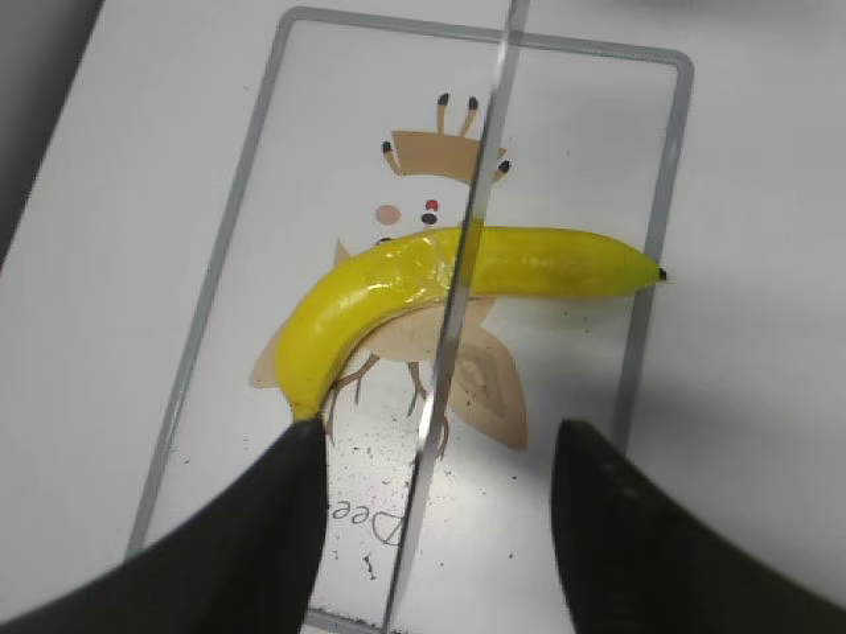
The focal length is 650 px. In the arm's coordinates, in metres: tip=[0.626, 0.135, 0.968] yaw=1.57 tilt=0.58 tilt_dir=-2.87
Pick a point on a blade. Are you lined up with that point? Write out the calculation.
Blade: at (430, 429)
Going straight down, the gripper lands at: (501, 446)
Error right in the picture: about -0.034 m
Error up in the picture: about 0.007 m
Picture right, in the arm's axes = (cos(yaw), sin(yaw)) = (cos(1.57), sin(1.57)) = (0.001, 1.000)
Picture up, in the arm's axes = (-sin(yaw), cos(yaw)) = (-1.000, 0.001)
Move = error right * picture right + error up * picture up = -0.034 * (0.001, 1.000) + 0.007 * (-1.000, 0.001) = (-0.007, -0.034) m
New position = tip + move = (0.626, 0.135) + (-0.007, -0.034) = (0.619, 0.101) m
Distance to move = sqrt((-0.007)^2 + (-0.034)^2) = 0.035 m
Lined up (within 0.02 m)? 0.035 >= 0.02, so no
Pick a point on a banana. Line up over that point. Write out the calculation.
Banana: at (401, 276)
Going straight down, the gripper lands at: (501, 446)
Error right in the picture: about -0.042 m
Error up in the picture: about 0.074 m
Picture right, in the arm's axes = (cos(yaw), sin(yaw)) = (cos(1.57), sin(1.57)) = (0.001, 1.000)
Picture up, in the arm's axes = (-sin(yaw), cos(yaw)) = (-1.000, 0.001)
Move = error right * picture right + error up * picture up = -0.042 * (0.001, 1.000) + 0.074 * (-1.000, 0.001) = (-0.074, -0.042) m
New position = tip + move = (0.626, 0.135) + (-0.074, -0.042) = (0.552, 0.093) m
Distance to move = sqrt((-0.074)^2 + (-0.042)^2) = 0.085 m
Lined up before moving (within 0.02 m)? 0.085 >= 0.02, so no
